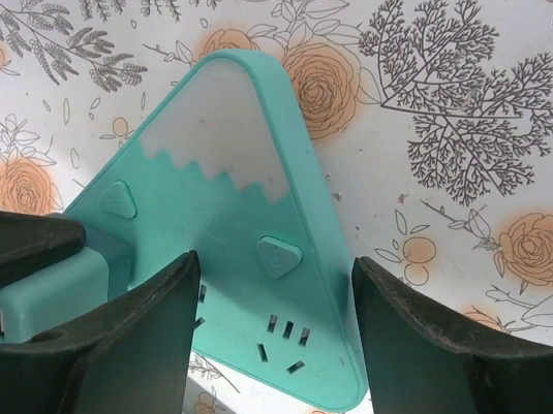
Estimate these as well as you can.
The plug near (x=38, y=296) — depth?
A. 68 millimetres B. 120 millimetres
B.
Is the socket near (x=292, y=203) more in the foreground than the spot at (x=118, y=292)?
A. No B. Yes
B.
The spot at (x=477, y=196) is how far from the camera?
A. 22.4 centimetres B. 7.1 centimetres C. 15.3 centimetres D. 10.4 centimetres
C.
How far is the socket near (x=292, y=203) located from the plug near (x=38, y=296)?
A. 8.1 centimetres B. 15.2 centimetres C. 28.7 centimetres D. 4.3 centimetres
A.
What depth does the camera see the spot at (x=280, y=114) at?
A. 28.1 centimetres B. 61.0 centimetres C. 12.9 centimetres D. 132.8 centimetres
C.
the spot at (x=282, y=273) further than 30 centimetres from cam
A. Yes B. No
B.
